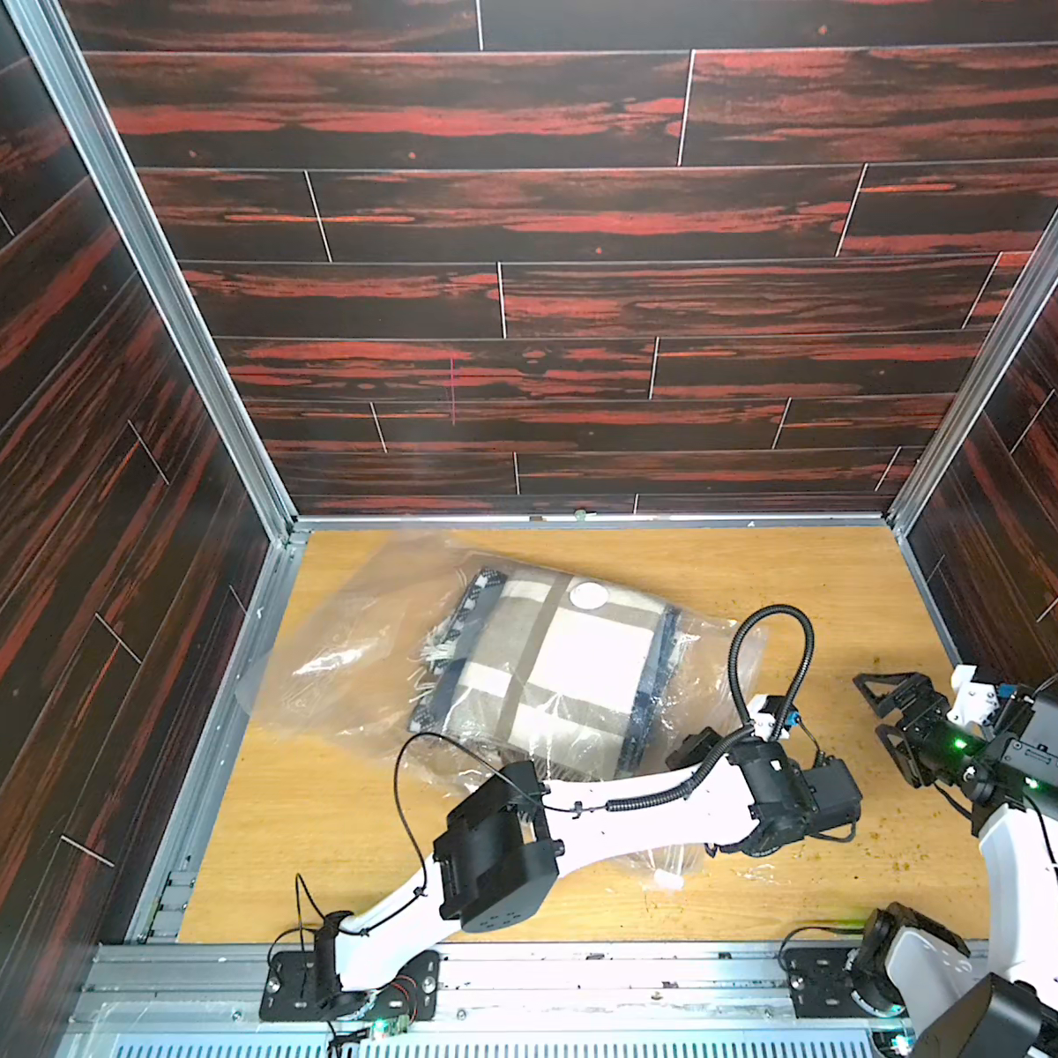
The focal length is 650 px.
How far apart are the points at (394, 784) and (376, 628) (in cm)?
47.8
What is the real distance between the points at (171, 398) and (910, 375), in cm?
110.6
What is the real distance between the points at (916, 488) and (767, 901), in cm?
77.3
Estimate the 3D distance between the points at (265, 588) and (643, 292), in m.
0.829
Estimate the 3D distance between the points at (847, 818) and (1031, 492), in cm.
60.2
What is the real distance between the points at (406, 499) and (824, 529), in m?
0.800
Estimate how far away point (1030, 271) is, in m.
0.882
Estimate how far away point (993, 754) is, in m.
0.623
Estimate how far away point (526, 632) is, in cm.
89.0
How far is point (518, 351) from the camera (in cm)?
97.0
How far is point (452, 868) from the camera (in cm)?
54.1
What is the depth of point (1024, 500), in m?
0.920
